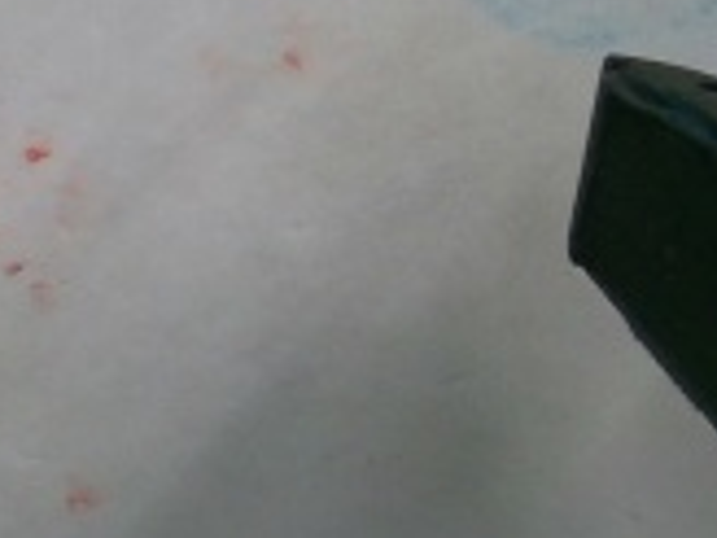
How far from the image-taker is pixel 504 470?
125 millimetres

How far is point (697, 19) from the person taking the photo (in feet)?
0.484

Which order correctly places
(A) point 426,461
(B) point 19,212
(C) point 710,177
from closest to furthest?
(C) point 710,177 → (A) point 426,461 → (B) point 19,212

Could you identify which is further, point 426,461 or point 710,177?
point 426,461

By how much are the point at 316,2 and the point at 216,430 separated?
7.4 cm

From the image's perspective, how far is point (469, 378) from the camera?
0.428 ft

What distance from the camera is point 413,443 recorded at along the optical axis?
12.8 centimetres

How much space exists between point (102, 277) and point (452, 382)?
0.054 metres

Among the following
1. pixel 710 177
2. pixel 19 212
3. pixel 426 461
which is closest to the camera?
pixel 710 177

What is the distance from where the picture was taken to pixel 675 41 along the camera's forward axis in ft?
0.480

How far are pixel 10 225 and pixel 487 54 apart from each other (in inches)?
3.17

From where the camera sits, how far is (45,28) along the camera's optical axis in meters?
0.165

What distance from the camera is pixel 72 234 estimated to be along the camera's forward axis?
0.481 ft

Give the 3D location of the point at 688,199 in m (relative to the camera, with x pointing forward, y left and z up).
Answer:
(0.091, -0.029, 0.007)

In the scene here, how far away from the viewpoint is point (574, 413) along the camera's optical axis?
0.127 metres

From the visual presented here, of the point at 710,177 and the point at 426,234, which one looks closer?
the point at 710,177

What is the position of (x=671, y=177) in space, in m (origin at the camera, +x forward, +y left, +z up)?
(0.092, -0.028, 0.009)

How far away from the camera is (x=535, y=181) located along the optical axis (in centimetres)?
14.0

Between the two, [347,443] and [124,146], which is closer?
[347,443]

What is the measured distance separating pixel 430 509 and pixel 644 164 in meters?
0.052

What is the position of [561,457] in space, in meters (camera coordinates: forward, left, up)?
(0.125, -0.024, -0.023)

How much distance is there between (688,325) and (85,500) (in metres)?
0.080

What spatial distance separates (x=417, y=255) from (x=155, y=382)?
0.041m
